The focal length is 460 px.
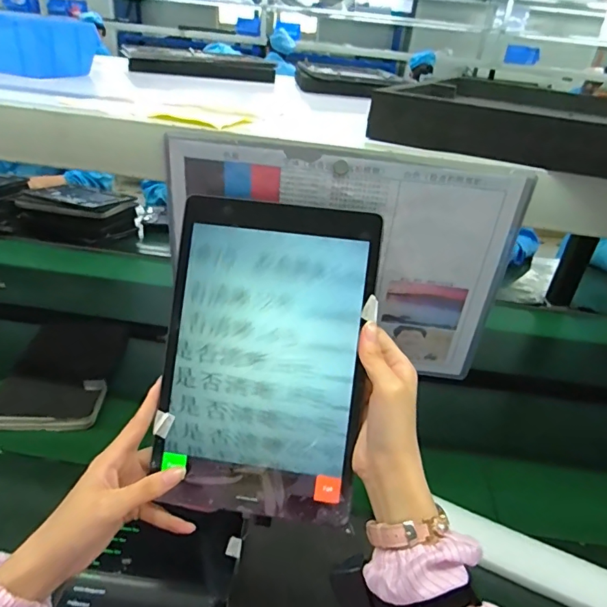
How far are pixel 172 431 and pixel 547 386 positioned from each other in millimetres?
850

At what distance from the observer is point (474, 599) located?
1.016 ft

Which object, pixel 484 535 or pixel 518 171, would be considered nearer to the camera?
pixel 518 171

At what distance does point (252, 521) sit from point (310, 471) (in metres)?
0.227

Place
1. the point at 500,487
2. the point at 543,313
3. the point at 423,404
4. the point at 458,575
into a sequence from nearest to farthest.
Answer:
the point at 458,575 < the point at 500,487 < the point at 423,404 < the point at 543,313

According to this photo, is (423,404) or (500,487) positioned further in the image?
(423,404)

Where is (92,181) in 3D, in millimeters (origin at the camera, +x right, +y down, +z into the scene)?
(-738, -424, 1597)

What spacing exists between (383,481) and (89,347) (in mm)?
690

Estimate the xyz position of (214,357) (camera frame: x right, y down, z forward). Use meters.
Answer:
(-0.075, 0.046, 0.388)

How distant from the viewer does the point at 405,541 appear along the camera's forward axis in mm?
318

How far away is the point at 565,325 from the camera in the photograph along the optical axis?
1.218 metres

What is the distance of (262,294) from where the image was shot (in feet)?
1.284

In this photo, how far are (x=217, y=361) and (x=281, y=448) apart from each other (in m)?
0.090

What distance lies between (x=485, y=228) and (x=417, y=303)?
0.314ft

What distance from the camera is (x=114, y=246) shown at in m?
1.331

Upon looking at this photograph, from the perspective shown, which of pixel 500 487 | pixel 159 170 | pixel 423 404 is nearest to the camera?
pixel 159 170

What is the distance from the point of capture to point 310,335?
1.264 ft

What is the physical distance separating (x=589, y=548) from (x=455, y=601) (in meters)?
0.442

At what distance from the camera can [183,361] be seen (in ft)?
1.287

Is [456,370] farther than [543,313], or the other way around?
[543,313]

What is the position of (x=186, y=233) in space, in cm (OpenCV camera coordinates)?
(-10.4, -6.1, 40.3)

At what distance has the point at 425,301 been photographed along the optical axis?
0.454 m

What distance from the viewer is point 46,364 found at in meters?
0.775
